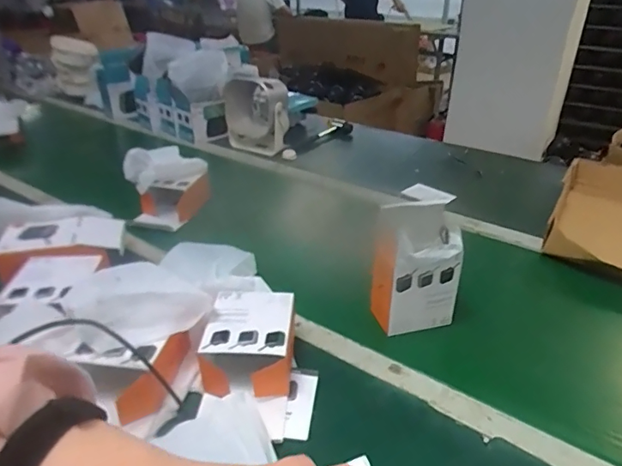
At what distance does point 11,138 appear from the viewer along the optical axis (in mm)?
1164

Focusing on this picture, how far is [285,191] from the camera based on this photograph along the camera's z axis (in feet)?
3.78

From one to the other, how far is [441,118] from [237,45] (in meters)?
1.47

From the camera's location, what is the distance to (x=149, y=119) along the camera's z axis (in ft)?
4.13

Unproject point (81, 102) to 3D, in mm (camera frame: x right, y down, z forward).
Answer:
(-701, -398, 1461)

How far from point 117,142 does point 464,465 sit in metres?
1.25

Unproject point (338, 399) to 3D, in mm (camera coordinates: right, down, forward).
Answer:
(30, 184, 525)

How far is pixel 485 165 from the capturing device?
1111 mm

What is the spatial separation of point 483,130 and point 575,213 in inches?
59.22

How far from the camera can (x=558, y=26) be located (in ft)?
6.61

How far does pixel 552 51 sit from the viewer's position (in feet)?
6.74

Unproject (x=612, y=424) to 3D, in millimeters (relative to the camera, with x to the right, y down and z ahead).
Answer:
(443, 281, 694)

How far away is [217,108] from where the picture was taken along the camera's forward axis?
3.857 feet

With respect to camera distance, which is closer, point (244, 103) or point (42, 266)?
point (42, 266)

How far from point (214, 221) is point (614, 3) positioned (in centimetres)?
219.3

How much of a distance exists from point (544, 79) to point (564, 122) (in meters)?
0.51

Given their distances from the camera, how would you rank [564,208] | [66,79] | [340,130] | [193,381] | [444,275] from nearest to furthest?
[193,381] → [444,275] → [564,208] → [340,130] → [66,79]

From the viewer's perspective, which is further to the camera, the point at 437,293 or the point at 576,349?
the point at 576,349

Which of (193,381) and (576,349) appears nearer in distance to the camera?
(193,381)

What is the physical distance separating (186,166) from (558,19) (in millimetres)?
1868

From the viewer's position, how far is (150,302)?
533mm

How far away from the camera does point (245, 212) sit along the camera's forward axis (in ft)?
3.93

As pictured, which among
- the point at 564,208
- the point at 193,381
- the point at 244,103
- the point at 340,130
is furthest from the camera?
the point at 340,130
